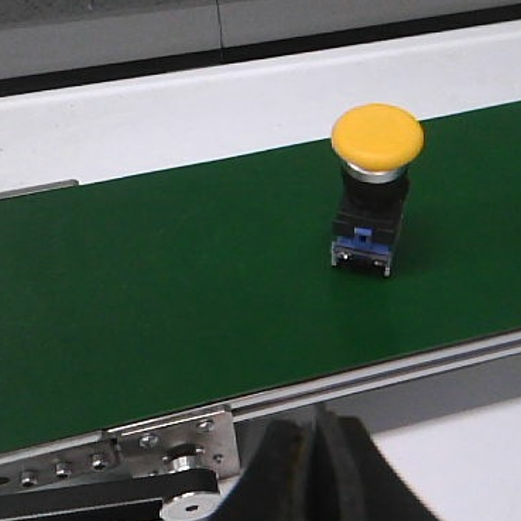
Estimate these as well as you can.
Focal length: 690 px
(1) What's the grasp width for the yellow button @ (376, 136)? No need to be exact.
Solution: 4 centimeters
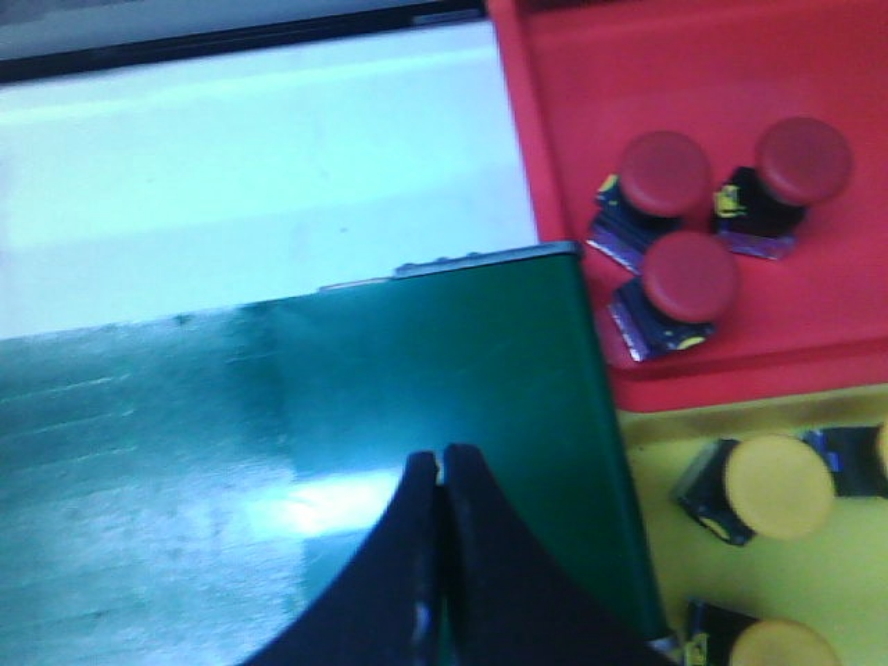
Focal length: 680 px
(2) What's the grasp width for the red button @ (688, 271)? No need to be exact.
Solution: 4 centimeters
